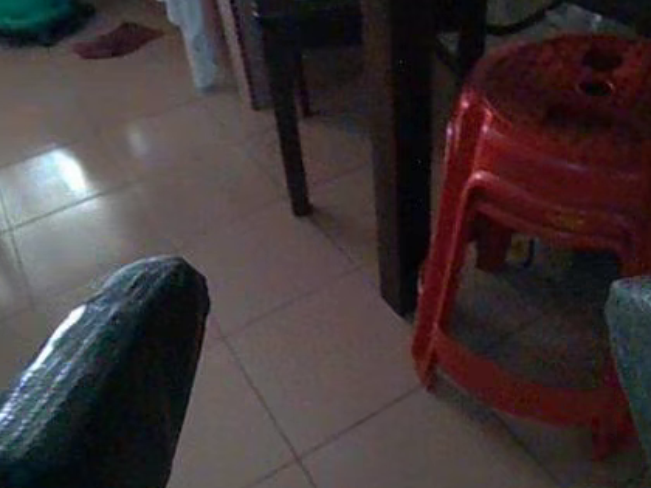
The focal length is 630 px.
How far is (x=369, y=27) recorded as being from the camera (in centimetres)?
76.7

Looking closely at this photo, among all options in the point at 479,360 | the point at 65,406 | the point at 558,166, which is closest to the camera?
the point at 65,406

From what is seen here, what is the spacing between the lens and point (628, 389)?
96 mm

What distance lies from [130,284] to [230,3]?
149.9cm

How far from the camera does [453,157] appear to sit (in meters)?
0.73

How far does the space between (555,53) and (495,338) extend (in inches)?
18.32

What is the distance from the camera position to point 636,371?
9.2 cm

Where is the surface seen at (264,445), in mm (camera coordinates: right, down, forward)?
(-90, 297, 931)

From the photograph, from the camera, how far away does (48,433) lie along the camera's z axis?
0.204ft

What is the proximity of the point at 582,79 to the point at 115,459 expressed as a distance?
2.431 feet

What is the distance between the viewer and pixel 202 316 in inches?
4.07

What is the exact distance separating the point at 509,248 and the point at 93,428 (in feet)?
3.71

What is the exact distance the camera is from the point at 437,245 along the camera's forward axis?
80.7 centimetres

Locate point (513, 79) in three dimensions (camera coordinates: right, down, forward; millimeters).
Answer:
(217, -189, 723)

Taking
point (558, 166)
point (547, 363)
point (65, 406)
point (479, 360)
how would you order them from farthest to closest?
point (547, 363) > point (479, 360) > point (558, 166) > point (65, 406)

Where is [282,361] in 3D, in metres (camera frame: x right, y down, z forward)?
(-0.069, 0.192, 1.036)

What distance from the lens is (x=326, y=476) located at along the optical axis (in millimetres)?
886

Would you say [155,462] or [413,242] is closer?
[155,462]

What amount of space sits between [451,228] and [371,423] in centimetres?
33.8

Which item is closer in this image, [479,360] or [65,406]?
[65,406]

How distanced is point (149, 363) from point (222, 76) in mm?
1768

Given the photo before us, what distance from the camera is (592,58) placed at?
0.75m

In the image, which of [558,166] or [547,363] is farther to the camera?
[547,363]
